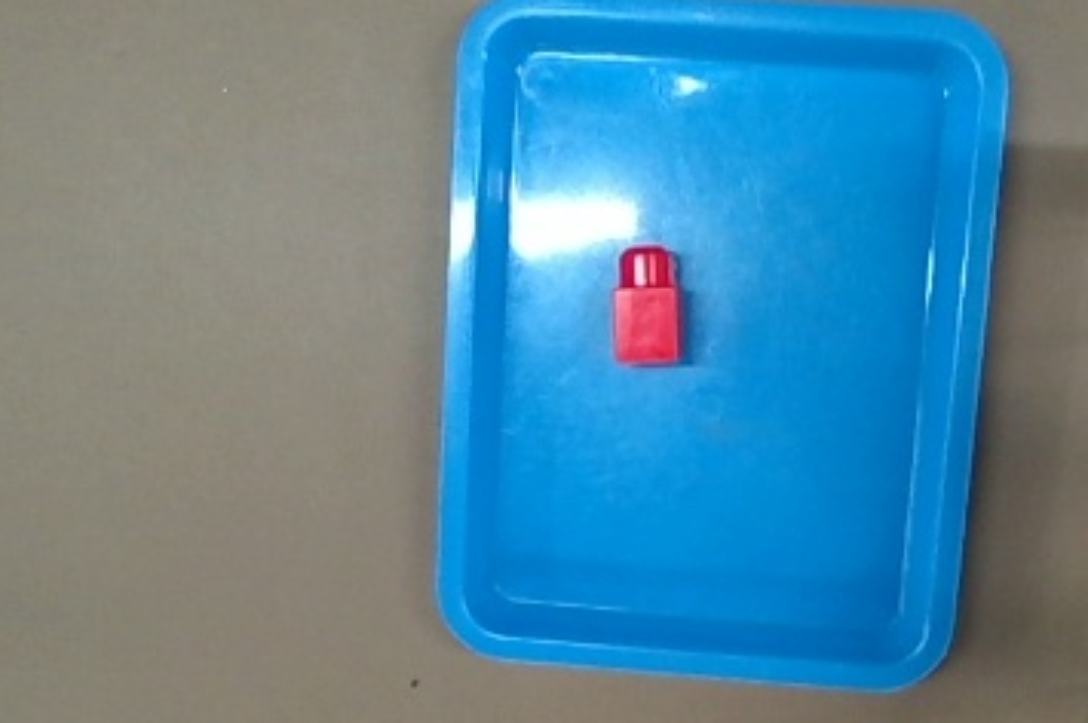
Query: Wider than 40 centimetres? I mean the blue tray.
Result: Nope
